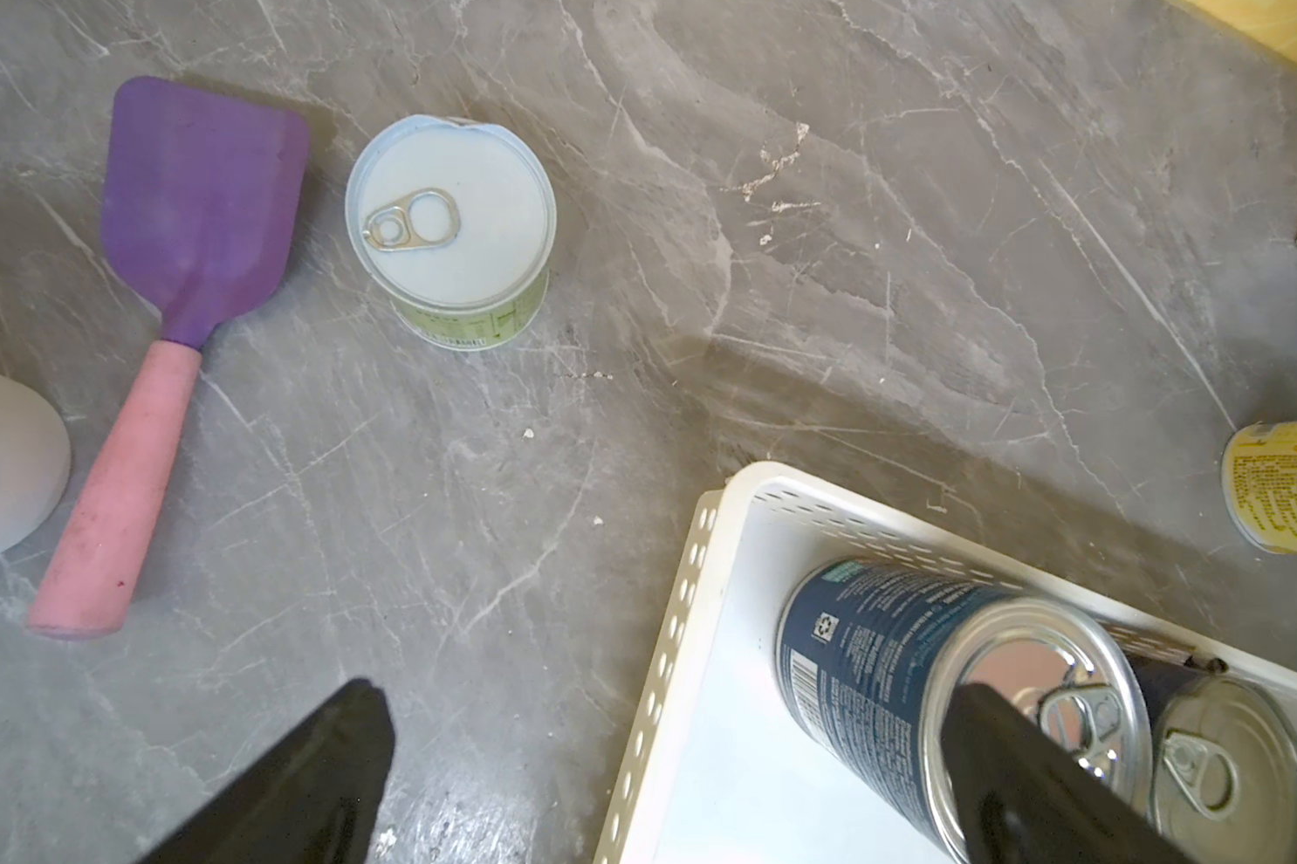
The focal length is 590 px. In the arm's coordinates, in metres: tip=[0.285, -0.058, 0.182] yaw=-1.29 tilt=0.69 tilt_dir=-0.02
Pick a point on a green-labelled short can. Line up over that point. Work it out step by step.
Green-labelled short can: pixel (450, 230)
Spot straight below the gripper: (566, 575)
Offset right in the picture ≈ -0.051 m
Offset up in the picture ≈ 0.126 m
Picture right, in the arm's axes = (cos(yaw), sin(yaw)) = (cos(-1.29), sin(-1.29)) = (0.277, -0.961)
Picture up, in the arm's axes = (-sin(yaw), cos(yaw)) = (0.961, 0.277)
Move = offset right × picture right + offset up × picture up = -0.051 × (0.277, -0.961) + 0.126 × (0.961, 0.277) = (0.107, 0.084) m
Goal = tip + move = (0.285, -0.058) + (0.107, 0.084) = (0.392, 0.026) m
Length of the move = √(0.107² + 0.084²) = 0.136 m
Lined up to begin with (within 0.02 m)? 0.136 ≥ 0.02, so no
